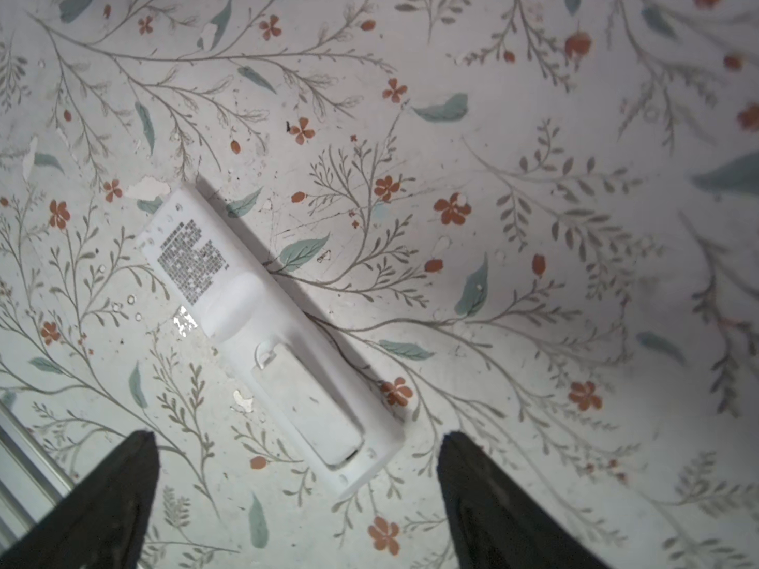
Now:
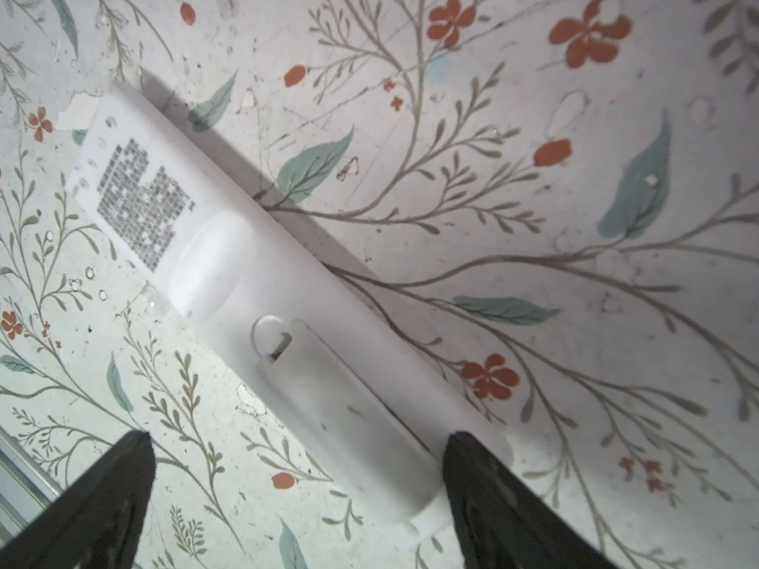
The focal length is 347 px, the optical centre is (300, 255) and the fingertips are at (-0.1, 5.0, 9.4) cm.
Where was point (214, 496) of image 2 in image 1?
[203, 476]
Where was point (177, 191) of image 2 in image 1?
[218, 256]
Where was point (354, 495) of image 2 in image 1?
[309, 458]
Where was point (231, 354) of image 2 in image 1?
[238, 363]
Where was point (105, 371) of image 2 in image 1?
[128, 375]
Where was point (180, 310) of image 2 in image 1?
[207, 332]
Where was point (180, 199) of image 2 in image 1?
[219, 261]
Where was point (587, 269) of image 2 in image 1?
[449, 331]
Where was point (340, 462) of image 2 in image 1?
[301, 432]
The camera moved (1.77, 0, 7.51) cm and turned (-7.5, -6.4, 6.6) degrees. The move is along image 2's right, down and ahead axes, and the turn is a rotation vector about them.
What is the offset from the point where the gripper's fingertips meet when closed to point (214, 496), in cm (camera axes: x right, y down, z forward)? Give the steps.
In image 1: (203, 476)
Lens distortion: small
Without the rotation = (203, 476) rotated by (7.5, 6.4, -6.6) degrees = (270, 420)
Parallax in y = 420 - 496 = -76 px
Pixels from centre = 420 - 255 = 165 px
Depth = (focal length * move down - pixels from centre * move ahead) / parallax = (347 * 0 - 165 * 7.51) / (-76) = (0 - 1239.15) / (-76) = -1239.15 / (-76) = 16.3 cm
Right of the camera ~ -4.0 cm
Down from the camera ~ 10.7 cm
From the fingertips = (right, down, depth) - fingertips = (-4.0, 10.7, 16.3) - (-0.1, 5.0, 9.4) = (-3.9, 5.7, 6.9) cm
If I closed now, would that point be between the fingertips? no
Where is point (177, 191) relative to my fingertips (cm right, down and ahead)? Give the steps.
In image 1: (218, 256)
Lens distortion: small
Without the rotation = (218, 256) rotated by (7.5, 6.4, -6.6) degrees = (256, 218)
Parallax in x = 256 - 177 = 79 px
Pixels from centre = 256 - 300 = -44 px
Depth = (focal length * move right - pixels from centre * move ahead) / parallax = (347 * 1.77 - (-44) * 7.51) / 79 = (614.19 - (-330.44)) / 79 = 944.63 / 79 = 12.0 cm
Right of the camera = (x - centre x) * depth / focal length = (177 - 300) * 12.0 / 347 = -4.3 cm
Down from the camera = (y - centre y) * depth / focal length = (191 - 255) * 12.0 / 347 = -2.2 cm
From the fingertips = (right, down, depth) - fingertips = (-4.3, -2.2, 12.0) - (-0.1, 5.0, 9.4) = (-4.2, -7.2, 2.6) cm
If I closed now, would that point be between the fingertips? no
